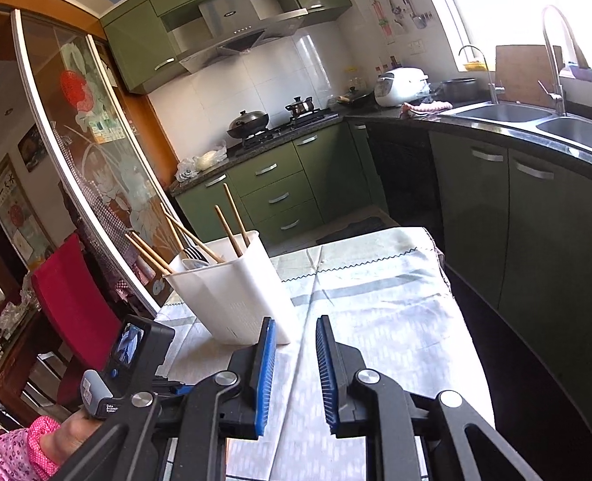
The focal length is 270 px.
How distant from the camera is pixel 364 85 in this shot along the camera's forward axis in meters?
1.932

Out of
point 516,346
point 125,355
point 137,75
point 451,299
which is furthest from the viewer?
point 137,75

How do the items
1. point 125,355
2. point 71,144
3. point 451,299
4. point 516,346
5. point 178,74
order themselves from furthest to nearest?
point 178,74 > point 71,144 > point 516,346 > point 451,299 > point 125,355

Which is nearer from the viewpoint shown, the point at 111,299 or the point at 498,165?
the point at 498,165

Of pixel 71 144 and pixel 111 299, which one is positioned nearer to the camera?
pixel 71 144

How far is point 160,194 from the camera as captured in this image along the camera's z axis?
155.1 centimetres

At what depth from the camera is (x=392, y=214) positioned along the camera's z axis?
1.700 metres

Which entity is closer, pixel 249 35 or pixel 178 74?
pixel 249 35

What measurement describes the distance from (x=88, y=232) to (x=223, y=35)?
1.459 m

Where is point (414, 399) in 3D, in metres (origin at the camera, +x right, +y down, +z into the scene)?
(0.039, 0.050, 0.071)

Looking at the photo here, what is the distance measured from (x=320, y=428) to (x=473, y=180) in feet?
2.846

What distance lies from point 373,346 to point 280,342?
130 mm

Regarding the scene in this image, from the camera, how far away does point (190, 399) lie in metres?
0.065

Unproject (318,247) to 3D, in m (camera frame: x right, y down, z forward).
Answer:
(0.045, 0.014, 0.551)

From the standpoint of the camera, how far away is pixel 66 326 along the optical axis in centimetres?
75.6

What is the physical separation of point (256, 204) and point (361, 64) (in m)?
1.454

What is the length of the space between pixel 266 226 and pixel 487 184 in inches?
57.97

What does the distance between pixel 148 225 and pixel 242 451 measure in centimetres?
130.2

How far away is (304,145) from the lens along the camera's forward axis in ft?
5.612

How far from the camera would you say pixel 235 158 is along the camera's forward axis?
1699mm

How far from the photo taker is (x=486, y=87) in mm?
923

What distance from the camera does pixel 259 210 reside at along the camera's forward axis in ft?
6.087

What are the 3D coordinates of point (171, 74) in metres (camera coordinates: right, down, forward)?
(-0.929, -1.288, 1.637)
